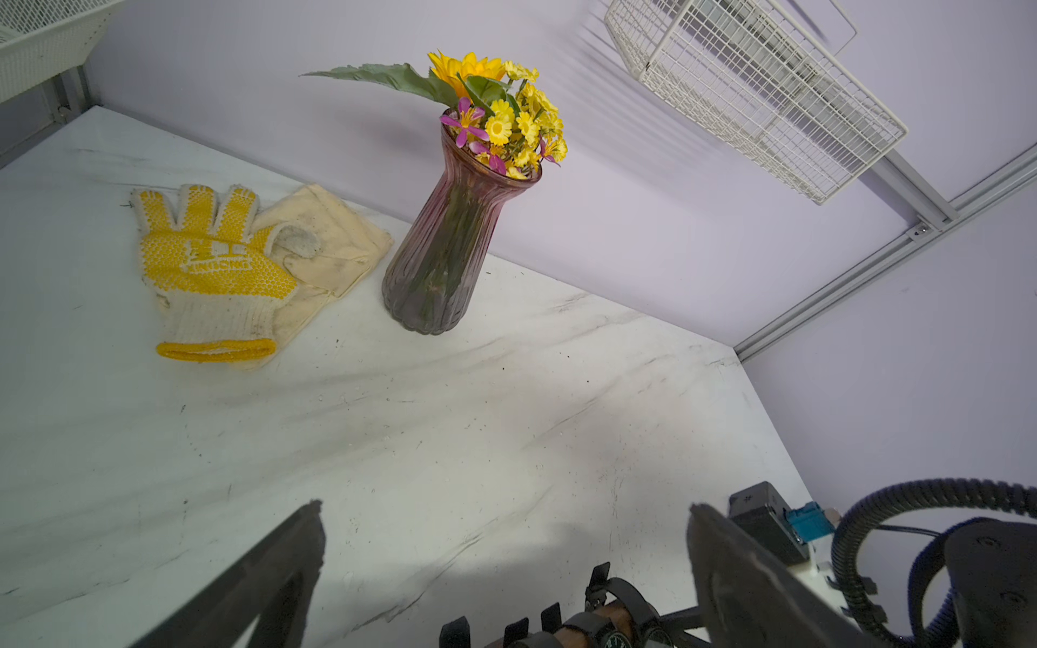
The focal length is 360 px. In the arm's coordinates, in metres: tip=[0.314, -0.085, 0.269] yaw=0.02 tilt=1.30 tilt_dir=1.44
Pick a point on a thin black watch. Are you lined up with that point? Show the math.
Thin black watch: at (592, 624)
Spot straight below the gripper: (338, 643)
Gap right in the picture: about 0.151 m
Gap up in the picture: about 0.008 m
Picture right, in the arm's axes = (cos(yaw), sin(yaw)) = (cos(0.02), sin(0.02)) = (1.000, 0.020)
Picture up, in the arm's axes = (-sin(yaw), cos(yaw)) = (-0.020, 1.000)
Move = gap right * picture right + gap up * picture up = 0.151 * (1.000, 0.020) + 0.008 * (-0.020, 1.000) = (0.151, 0.011) m
New position = tip + move = (0.314, -0.085) + (0.151, 0.011) = (0.465, -0.074) m
Distance to move = sqrt(0.151^2 + 0.011^2) = 0.151 m
Lined up (within 0.02 m)? 0.151 >= 0.02, so no
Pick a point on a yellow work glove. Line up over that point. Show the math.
Yellow work glove: at (210, 271)
Spot straight below the gripper: (338, 643)
Gap right in the picture: about -0.191 m
Gap up in the picture: about 0.233 m
Picture right, in the arm's axes = (cos(yaw), sin(yaw)) = (cos(0.02), sin(0.02)) = (1.000, 0.020)
Picture up, in the arm's axes = (-sin(yaw), cos(yaw)) = (-0.020, 1.000)
Move = gap right * picture right + gap up * picture up = -0.191 * (1.000, 0.020) + 0.233 * (-0.020, 1.000) = (-0.196, 0.229) m
New position = tip + move = (0.314, -0.085) + (-0.196, 0.229) = (0.118, 0.144) m
Distance to move = sqrt((-0.196)^2 + 0.229^2) = 0.301 m
Lined up before the move (within 0.02 m)? 0.301 >= 0.02, so no
